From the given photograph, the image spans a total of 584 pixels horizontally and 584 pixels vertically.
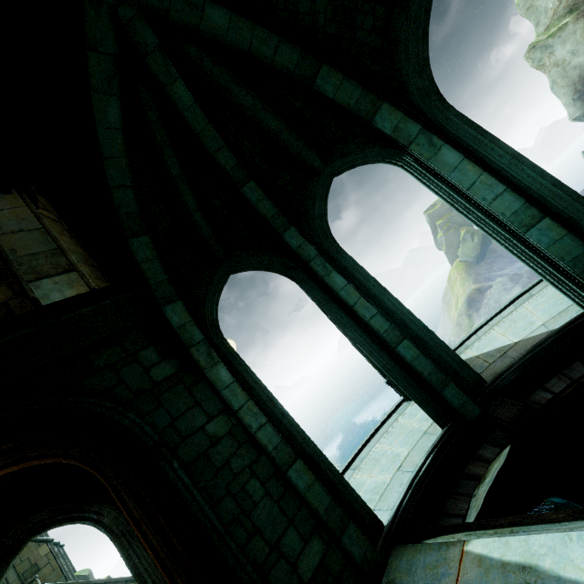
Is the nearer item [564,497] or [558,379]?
[558,379]

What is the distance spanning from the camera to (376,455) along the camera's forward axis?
7746 millimetres

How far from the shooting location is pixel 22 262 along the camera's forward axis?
452 cm

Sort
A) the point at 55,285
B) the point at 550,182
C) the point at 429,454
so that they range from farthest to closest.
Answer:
the point at 429,454 → the point at 550,182 → the point at 55,285

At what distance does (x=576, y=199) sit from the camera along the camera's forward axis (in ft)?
15.8

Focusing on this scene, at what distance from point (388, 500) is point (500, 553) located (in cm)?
269

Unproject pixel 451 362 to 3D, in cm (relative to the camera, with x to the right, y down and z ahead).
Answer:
(337, 149, 617)

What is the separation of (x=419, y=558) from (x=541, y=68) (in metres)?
53.3

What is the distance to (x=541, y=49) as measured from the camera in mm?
35000

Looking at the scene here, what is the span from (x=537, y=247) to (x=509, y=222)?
68 cm

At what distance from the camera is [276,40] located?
16.2 ft

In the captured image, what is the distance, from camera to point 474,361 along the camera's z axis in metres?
7.68

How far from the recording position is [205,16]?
14.3 ft

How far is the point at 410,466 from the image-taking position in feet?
19.7

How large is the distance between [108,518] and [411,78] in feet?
41.2

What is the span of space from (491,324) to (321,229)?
616 centimetres

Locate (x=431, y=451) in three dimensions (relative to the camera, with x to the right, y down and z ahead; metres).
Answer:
(2.73, 3.12, 5.73)

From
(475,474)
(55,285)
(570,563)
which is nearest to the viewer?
(570,563)

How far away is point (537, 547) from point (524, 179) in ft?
17.1

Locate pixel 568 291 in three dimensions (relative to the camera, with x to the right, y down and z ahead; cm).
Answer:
(511, -1, 539)

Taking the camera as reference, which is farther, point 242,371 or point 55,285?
point 242,371

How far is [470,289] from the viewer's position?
53.4 m

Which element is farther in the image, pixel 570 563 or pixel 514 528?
pixel 514 528
